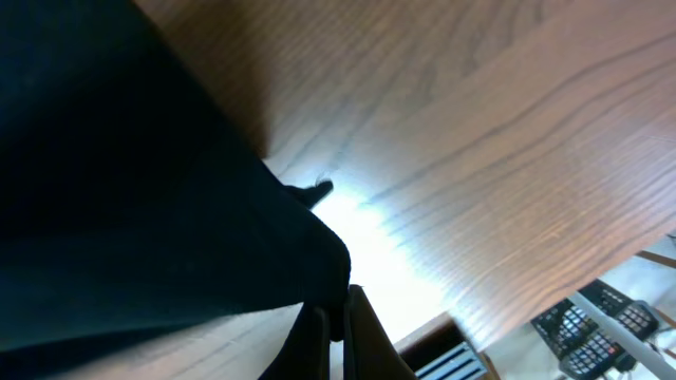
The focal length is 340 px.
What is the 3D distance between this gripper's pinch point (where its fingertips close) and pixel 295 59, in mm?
157

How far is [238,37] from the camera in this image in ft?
0.632

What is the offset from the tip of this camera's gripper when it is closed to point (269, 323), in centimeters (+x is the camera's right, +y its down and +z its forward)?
(-5.4, 7.8, 19.0)

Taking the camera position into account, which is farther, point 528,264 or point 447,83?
point 528,264

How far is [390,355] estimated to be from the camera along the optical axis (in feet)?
0.203

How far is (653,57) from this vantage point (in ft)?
0.823

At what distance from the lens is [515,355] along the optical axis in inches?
70.66

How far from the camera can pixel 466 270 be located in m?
0.304

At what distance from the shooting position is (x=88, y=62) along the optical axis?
0.599 feet

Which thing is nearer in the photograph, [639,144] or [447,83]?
[447,83]

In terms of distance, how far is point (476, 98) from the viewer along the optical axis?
0.777 feet

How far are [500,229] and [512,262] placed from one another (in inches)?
1.71

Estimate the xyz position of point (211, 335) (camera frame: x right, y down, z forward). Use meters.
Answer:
(-0.100, 0.120, 0.278)

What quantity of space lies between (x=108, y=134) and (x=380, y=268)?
0.214m

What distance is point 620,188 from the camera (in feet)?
0.985

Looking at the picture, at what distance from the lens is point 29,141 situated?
19.0cm

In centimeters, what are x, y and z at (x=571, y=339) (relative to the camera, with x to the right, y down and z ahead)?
(107.1, 68.3, 153.4)

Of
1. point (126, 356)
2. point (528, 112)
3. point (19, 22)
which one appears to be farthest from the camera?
point (126, 356)

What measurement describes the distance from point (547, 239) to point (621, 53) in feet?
0.516

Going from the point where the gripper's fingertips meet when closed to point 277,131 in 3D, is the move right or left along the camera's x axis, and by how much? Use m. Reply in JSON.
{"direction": "left", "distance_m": 0.037}

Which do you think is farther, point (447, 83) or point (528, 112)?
point (528, 112)

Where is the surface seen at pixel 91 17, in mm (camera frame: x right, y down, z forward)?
(-126, -89, 176)

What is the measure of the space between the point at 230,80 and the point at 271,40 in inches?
1.32

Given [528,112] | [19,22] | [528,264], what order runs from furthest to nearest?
[528,264], [528,112], [19,22]

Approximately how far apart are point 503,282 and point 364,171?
0.187 m

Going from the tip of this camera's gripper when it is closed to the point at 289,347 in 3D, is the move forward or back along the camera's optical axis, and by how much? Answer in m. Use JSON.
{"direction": "back", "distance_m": 0.030}

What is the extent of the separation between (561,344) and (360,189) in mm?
1813
